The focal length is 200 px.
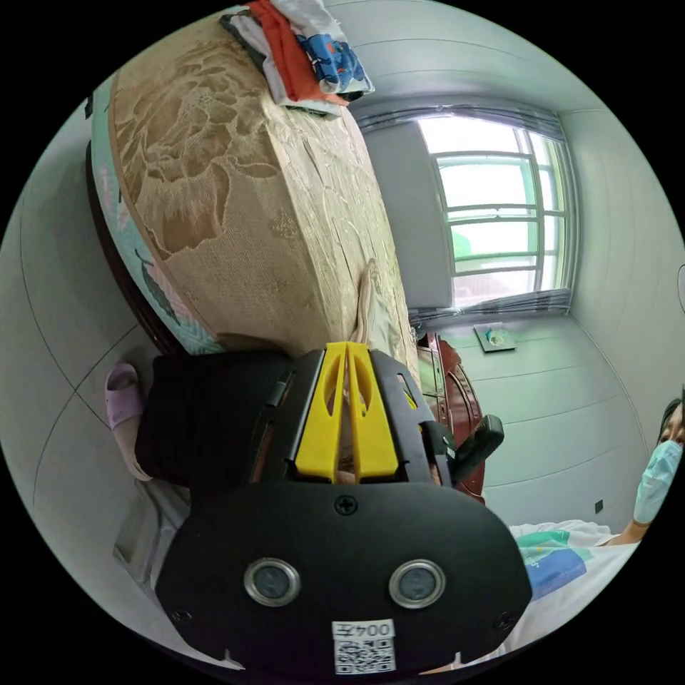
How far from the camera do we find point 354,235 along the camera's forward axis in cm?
51.4

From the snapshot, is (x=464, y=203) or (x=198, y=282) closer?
(x=198, y=282)

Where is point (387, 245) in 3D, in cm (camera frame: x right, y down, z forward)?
(27.6, -72.4, 128.2)

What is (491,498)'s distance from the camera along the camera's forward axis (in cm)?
128.6

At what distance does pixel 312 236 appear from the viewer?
10.10 inches

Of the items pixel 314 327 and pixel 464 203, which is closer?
pixel 314 327

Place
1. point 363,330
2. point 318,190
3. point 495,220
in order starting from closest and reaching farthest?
point 318,190 → point 363,330 → point 495,220

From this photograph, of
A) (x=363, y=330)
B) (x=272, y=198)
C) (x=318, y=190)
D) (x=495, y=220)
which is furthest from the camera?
(x=495, y=220)

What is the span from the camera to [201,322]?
0.840 feet

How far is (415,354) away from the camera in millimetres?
2434

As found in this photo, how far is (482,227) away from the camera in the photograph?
229.1 centimetres

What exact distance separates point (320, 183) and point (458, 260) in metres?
3.21

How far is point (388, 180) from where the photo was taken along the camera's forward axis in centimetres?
212.2

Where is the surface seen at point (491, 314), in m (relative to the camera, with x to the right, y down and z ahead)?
(2.436, -0.586, 2.854)

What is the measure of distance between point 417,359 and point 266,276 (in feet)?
7.93

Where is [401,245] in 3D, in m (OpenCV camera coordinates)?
(0.791, -1.513, 2.675)

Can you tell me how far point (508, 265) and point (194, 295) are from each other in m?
3.89

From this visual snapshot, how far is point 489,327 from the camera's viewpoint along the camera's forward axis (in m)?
2.83

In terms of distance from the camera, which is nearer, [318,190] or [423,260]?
[318,190]

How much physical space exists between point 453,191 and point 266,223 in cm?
319.9

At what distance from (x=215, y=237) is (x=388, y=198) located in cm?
294.8

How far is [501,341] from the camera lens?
253.9cm

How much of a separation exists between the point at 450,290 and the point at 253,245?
334.7 cm
